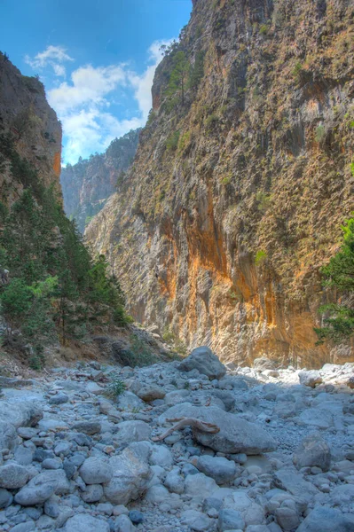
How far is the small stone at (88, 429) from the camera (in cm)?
446.5
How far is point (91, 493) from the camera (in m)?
3.315
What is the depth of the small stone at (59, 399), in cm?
552.5
